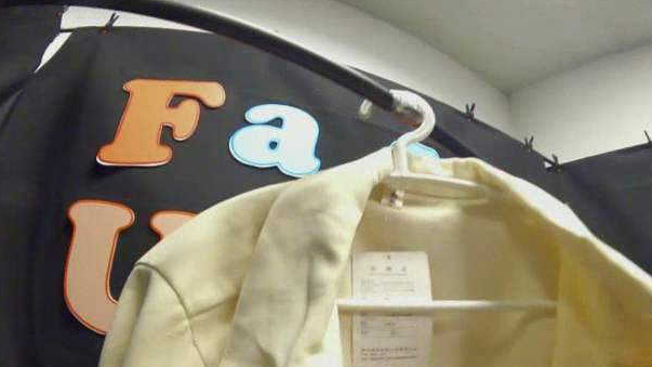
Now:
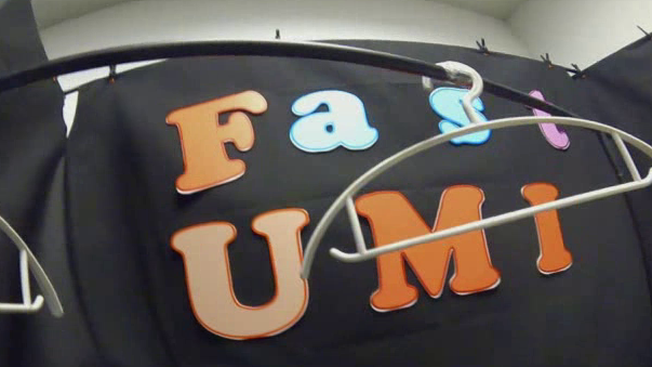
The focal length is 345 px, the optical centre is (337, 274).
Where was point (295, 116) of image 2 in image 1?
[245, 122]
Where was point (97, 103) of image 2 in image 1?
[78, 49]
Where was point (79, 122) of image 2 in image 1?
[52, 63]
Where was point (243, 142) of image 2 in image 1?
[182, 131]
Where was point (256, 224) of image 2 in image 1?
[156, 219]
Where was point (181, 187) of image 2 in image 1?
[101, 157]
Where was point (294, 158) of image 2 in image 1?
[223, 164]
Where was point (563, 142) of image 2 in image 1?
hidden
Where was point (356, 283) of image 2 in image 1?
hidden
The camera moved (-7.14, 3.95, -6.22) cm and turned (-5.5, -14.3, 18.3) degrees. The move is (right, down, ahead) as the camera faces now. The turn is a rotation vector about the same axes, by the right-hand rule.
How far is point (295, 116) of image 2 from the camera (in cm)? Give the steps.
Match in image 1: (245, 122)
Lens distortion: too large to triangulate
Depth ≈ 91.0 cm
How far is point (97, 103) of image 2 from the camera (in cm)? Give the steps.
Match in image 1: (78, 49)
Lens distortion: too large to triangulate
Depth ≈ 83.7 cm
